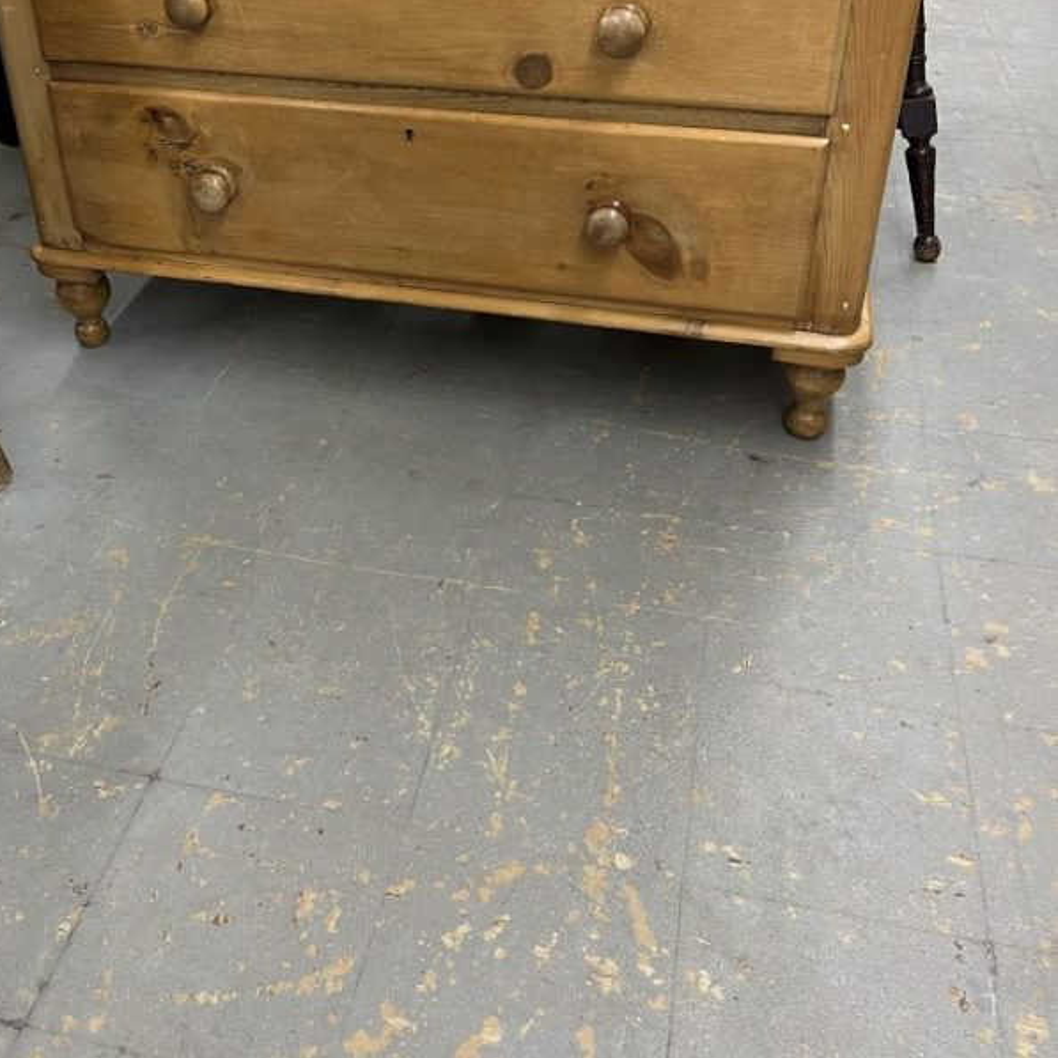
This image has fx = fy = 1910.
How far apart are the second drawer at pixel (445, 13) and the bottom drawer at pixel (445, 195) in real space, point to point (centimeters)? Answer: About 22.1 cm
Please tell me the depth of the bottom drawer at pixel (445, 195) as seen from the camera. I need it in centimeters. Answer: About 216.5 cm
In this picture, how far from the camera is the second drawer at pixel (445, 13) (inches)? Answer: About 80.7 in
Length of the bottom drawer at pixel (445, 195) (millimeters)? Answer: About 857 mm
